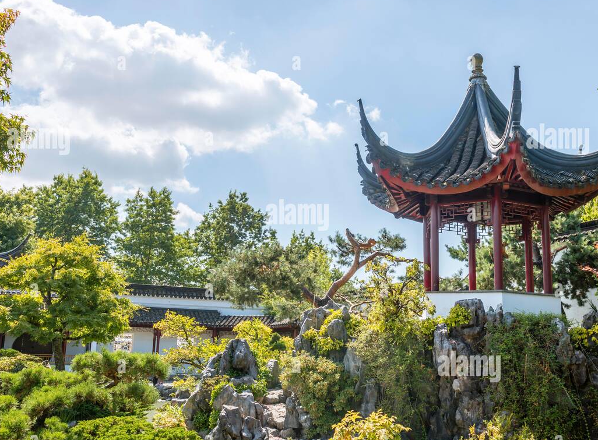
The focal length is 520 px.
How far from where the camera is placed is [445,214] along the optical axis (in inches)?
457

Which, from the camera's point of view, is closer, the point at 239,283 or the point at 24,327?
the point at 24,327

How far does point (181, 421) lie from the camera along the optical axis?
9.07 meters

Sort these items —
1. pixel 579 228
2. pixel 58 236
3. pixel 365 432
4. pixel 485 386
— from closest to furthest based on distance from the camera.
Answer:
1. pixel 365 432
2. pixel 485 386
3. pixel 579 228
4. pixel 58 236

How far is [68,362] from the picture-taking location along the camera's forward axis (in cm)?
1799

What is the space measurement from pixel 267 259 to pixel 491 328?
327 inches

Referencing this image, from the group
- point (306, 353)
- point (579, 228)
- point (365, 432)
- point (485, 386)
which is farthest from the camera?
point (579, 228)

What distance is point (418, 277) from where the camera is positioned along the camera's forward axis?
10429mm

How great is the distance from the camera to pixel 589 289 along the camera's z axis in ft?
44.3

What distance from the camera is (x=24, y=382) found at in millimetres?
8139

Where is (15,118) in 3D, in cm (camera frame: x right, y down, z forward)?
(-354, -127, 653)

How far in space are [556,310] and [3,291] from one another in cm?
1743

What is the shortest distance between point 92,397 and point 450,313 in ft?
20.3

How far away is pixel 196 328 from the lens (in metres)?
15.2

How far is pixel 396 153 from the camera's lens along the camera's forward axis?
35.8 ft

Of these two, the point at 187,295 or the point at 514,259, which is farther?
the point at 187,295

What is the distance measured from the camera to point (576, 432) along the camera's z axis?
26.3 ft

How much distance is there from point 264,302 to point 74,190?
72.1 ft

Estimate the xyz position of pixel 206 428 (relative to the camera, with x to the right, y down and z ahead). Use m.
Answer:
(-1.72, 3.85, 9.45)

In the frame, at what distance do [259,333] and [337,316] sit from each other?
4552 mm

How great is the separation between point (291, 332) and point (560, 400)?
13.8 metres

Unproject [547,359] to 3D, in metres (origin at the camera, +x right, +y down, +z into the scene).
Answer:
(4.02, 2.25, 8.32)
